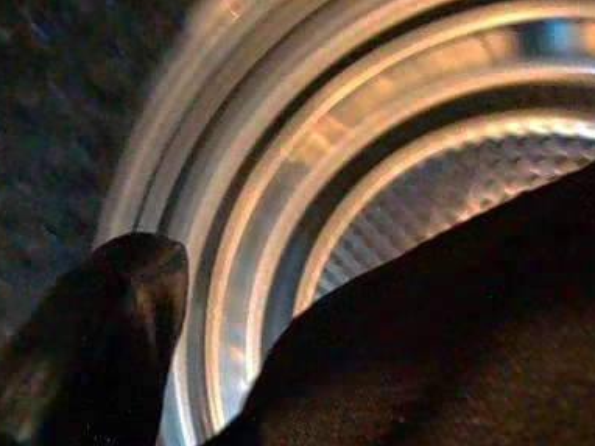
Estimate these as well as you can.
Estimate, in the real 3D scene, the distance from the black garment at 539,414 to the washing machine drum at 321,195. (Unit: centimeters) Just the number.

40

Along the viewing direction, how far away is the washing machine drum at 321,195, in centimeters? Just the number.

47

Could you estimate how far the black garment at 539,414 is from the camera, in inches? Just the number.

3

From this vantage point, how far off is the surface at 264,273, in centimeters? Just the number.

48

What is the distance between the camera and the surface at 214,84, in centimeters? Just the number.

44

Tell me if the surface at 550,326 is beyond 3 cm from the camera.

yes

